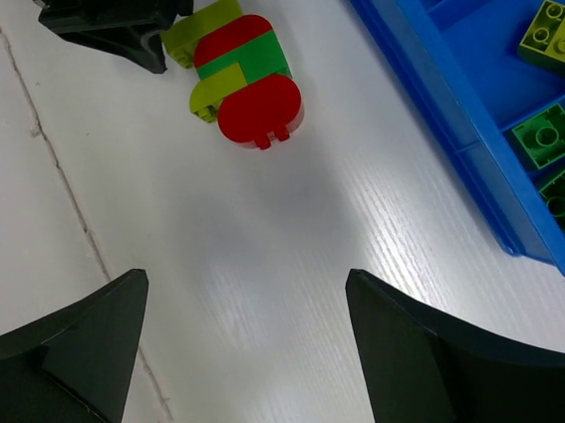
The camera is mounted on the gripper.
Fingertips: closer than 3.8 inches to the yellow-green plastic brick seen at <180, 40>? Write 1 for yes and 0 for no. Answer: 0
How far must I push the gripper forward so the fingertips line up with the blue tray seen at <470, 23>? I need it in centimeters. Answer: Approximately 20.3 centimeters.
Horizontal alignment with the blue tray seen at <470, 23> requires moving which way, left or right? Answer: Right.
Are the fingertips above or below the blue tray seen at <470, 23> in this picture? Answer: Below.
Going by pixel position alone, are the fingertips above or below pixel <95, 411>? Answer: Above.
